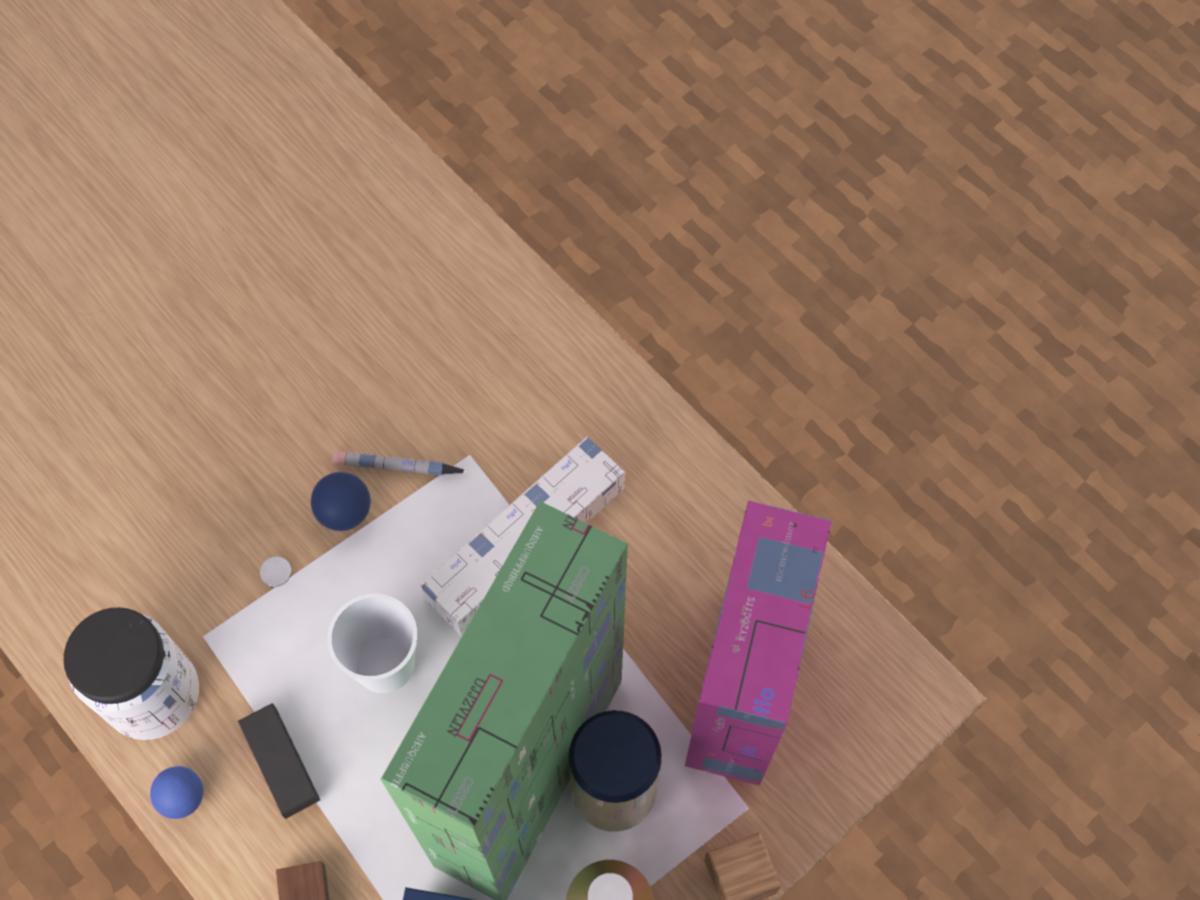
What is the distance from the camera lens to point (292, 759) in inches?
48.54

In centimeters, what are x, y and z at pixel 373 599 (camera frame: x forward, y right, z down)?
(122.7, -17.4, 11.5)

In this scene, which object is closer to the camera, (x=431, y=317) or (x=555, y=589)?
(x=555, y=589)

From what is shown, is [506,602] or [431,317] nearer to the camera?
[506,602]

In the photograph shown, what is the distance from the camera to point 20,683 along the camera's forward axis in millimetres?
1907

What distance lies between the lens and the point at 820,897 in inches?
71.21

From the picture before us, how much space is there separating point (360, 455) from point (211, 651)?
7.90 inches

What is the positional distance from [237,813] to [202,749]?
0.059 meters

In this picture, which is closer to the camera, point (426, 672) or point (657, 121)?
point (426, 672)

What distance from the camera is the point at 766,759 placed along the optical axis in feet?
3.810

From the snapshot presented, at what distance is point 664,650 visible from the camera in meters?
1.288

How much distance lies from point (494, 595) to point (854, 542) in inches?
42.49

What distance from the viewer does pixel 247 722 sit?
1.244m

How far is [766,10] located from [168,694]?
1.480 metres

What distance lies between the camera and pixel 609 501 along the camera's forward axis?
4.381 ft

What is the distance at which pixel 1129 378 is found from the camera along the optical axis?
206.7 cm

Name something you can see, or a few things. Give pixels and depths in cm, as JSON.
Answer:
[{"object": "cup", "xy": [374, 642], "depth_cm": 128.5}]

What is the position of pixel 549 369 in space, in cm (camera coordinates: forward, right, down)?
(138.8, -4.4, -7.0)
